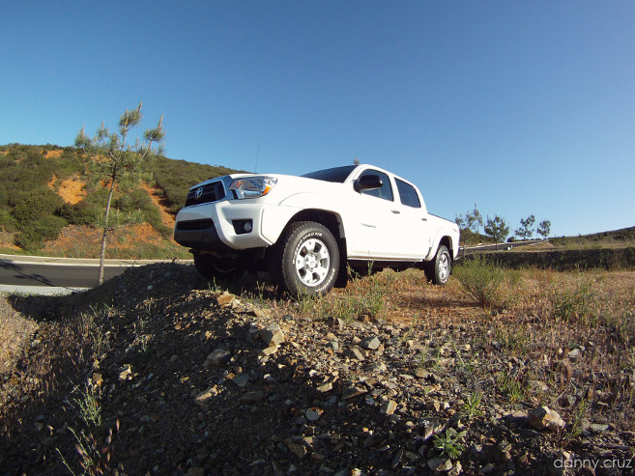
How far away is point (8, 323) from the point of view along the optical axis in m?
4.72

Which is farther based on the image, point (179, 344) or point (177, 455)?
point (179, 344)

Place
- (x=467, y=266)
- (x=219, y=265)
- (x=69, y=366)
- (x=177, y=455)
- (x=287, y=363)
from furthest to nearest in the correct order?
1. (x=467, y=266)
2. (x=219, y=265)
3. (x=69, y=366)
4. (x=287, y=363)
5. (x=177, y=455)

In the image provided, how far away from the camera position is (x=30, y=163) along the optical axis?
34.4 m

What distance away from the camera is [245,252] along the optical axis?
3986 millimetres

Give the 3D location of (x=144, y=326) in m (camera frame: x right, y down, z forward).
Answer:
(-1.83, 0.95, 3.91)

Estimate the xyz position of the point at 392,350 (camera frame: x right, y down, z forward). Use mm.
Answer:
(602, 893, 2869)

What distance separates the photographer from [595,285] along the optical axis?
5842mm

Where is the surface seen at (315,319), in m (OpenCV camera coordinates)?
(-0.02, 0.81, 3.60)

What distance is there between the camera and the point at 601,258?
51.9ft

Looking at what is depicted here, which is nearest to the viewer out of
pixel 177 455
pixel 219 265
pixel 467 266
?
pixel 177 455

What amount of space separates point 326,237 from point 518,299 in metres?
2.84

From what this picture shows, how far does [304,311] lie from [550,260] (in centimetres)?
1879

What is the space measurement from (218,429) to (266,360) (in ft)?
1.84

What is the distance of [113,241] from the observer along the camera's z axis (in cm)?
2646

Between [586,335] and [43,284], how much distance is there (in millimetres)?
13211

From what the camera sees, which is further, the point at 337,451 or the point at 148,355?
the point at 148,355

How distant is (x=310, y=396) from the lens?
2219 mm

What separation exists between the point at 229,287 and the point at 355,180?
7.59 feet

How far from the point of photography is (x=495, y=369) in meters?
2.46

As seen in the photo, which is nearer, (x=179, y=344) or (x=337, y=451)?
(x=337, y=451)

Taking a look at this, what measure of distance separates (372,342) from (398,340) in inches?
11.4

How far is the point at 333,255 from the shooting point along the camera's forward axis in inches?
168
